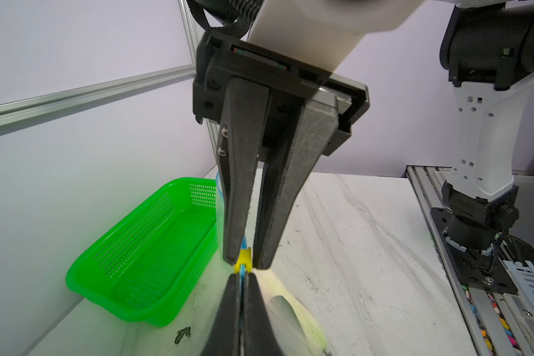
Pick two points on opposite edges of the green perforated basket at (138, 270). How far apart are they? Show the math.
Physical span ≈ 38.0 cm
Opposite edges: (110, 312), (192, 178)
Apparent span = √((192 - 110)² + (312 - 178)²) = 157 px
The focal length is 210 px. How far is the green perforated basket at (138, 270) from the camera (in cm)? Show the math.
Distance = focal length × physical span / apparent span = 210 × 38.0 / 157 = 50.8 cm
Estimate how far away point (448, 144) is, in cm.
63.0
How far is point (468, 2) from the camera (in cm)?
24.8
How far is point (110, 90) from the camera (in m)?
0.511
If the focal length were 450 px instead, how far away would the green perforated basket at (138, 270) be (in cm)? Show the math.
Distance = focal length × physical span / apparent span = 450 × 38.0 / 157 = 108.9 cm
